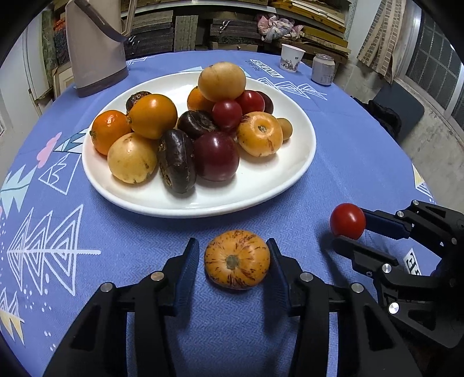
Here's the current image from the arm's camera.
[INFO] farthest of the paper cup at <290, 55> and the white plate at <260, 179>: the paper cup
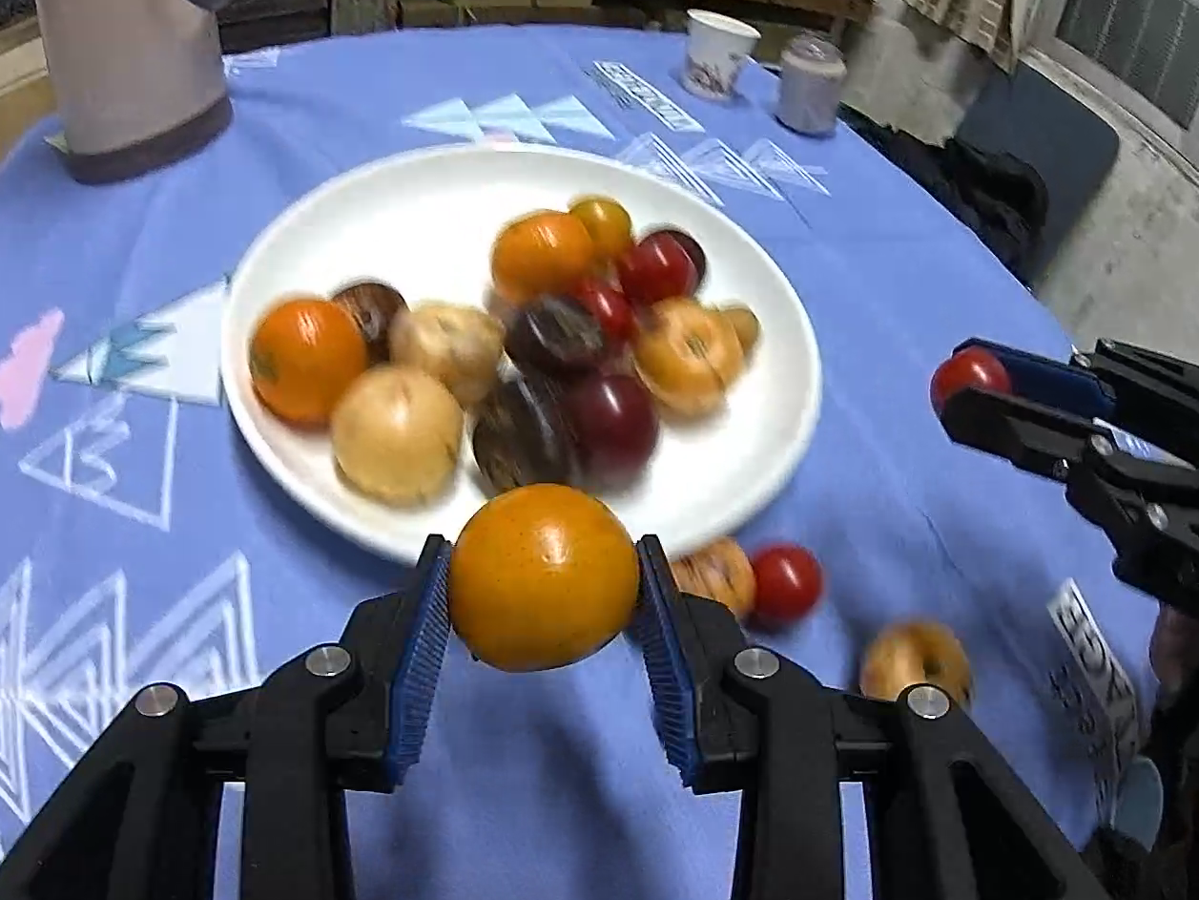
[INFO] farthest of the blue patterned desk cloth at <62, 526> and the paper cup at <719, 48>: the paper cup
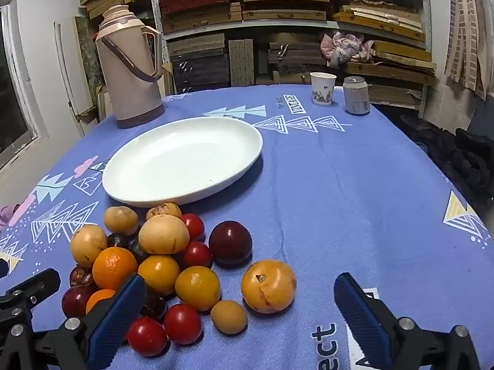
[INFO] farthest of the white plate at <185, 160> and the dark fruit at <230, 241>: the white plate
